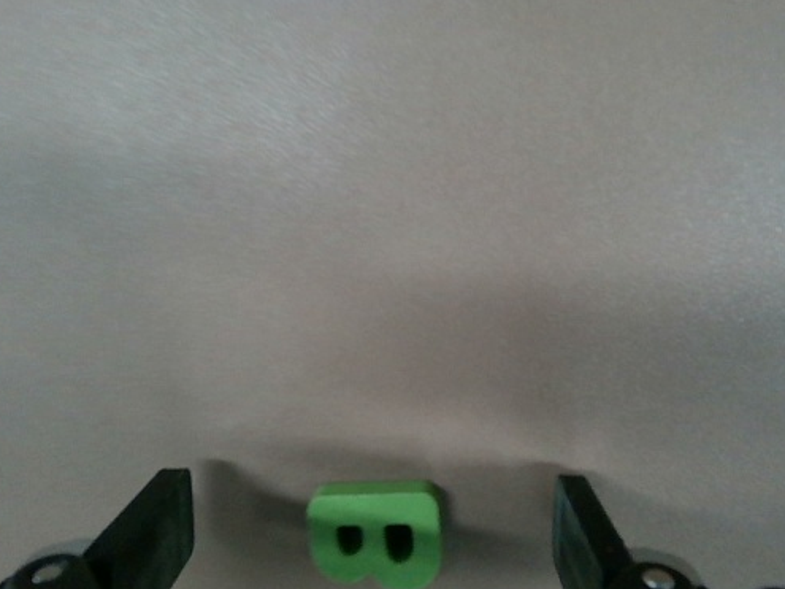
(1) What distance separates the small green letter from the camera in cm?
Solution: ~14.6 cm
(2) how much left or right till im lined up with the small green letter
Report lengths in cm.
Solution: right by 0.2 cm
